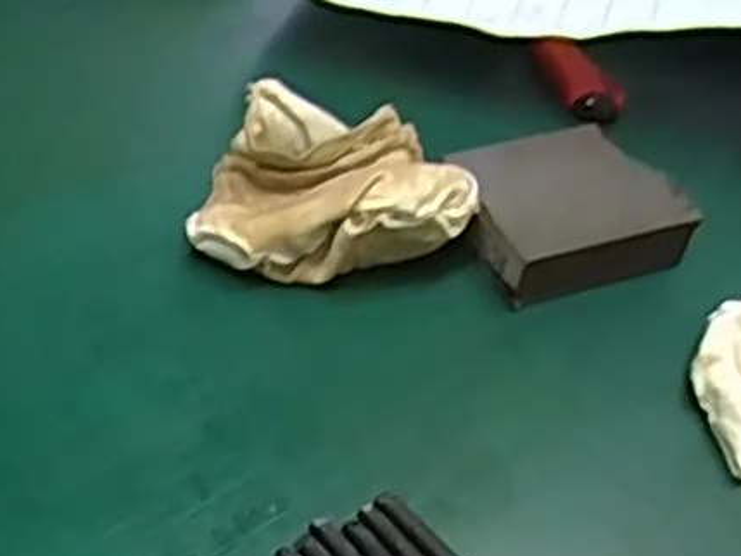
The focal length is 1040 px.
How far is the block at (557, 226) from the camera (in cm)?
42.3
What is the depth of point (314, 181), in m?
0.39
